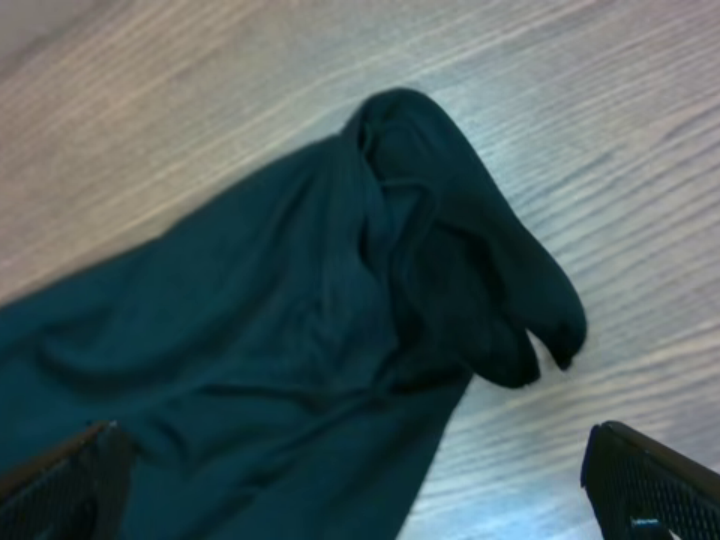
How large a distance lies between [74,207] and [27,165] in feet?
0.170

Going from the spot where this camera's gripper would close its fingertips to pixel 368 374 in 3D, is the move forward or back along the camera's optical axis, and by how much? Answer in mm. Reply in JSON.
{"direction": "forward", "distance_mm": 203}

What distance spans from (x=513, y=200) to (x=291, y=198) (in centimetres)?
14.1

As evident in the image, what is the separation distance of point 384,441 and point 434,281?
116mm

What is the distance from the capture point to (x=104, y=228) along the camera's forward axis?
0.356m

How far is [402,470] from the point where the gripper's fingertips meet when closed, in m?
0.246

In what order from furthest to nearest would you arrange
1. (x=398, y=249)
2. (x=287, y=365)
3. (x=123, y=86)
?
(x=123, y=86) > (x=287, y=365) > (x=398, y=249)

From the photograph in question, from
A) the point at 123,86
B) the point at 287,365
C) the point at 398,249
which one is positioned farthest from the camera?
the point at 123,86

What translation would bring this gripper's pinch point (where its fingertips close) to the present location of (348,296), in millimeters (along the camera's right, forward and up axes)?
(-6, 193, 19)

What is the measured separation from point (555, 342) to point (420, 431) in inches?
4.07

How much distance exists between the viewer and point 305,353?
1.030 feet

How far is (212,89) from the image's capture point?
34.0 centimetres

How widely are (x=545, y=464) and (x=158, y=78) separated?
37.2 centimetres

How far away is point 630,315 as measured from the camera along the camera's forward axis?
0.298 m

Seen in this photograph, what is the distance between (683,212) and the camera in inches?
11.49

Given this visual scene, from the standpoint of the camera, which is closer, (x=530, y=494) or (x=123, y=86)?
(x=530, y=494)

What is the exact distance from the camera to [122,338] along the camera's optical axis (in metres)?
0.341

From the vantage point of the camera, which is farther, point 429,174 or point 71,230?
point 71,230

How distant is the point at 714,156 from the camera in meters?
0.288

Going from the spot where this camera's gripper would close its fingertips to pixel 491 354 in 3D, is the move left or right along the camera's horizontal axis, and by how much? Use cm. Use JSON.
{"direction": "right", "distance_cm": 7.7}

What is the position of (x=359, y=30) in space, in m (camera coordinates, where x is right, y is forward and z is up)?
(0.000, 0.323, 0.160)

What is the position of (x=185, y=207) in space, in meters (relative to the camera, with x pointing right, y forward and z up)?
(-0.124, 0.345, 0.044)

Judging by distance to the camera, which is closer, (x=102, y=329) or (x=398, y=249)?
(x=398, y=249)

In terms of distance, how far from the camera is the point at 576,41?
0.300m

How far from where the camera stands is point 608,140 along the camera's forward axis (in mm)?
298

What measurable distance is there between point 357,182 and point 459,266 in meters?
0.077

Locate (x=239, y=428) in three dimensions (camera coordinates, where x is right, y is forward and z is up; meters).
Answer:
(-0.083, 0.335, -0.109)
